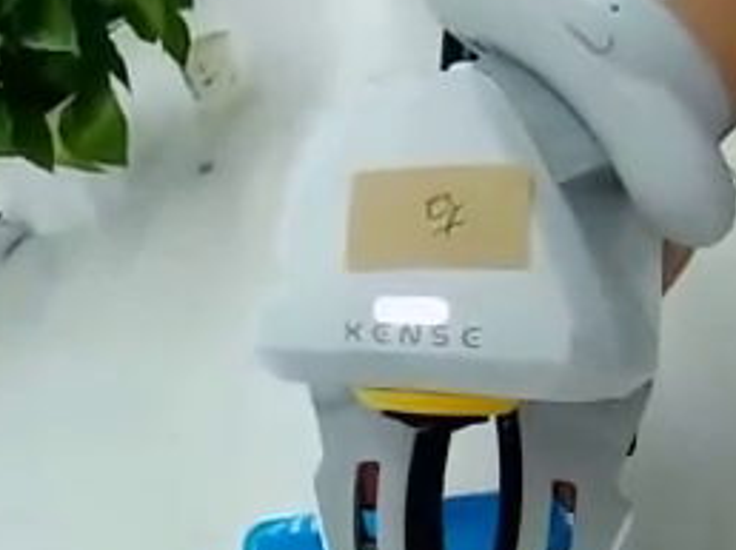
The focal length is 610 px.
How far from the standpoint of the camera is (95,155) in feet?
1.509

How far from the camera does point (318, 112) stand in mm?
604

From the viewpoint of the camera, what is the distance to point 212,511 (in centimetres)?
28.4

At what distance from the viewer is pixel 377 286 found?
84mm

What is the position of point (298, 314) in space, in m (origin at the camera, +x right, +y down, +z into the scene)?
(-0.010, 0.006, 0.088)

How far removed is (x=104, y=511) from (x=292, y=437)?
12.0cm

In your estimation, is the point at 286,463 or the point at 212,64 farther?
the point at 212,64

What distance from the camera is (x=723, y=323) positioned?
302 mm

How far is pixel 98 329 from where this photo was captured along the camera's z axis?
425mm

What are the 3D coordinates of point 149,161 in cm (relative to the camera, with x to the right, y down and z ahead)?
(-23.7, -13.4, 62.6)

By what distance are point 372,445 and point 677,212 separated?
101 millimetres

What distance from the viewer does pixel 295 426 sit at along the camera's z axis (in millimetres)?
313

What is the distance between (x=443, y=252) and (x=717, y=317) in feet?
0.960

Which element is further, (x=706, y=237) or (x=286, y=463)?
(x=286, y=463)

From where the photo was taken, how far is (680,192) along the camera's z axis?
0.251 ft

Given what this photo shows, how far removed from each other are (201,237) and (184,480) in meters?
0.225

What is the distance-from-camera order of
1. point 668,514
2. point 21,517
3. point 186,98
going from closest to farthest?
point 668,514
point 21,517
point 186,98

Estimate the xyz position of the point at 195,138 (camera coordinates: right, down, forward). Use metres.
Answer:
(-0.189, -0.157, 0.638)

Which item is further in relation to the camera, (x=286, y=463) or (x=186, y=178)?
(x=186, y=178)

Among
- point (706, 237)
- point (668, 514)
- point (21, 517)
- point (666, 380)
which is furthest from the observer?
point (21, 517)

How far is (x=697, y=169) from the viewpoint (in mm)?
75

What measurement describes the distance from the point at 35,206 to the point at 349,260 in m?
0.587

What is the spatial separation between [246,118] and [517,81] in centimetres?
59.1
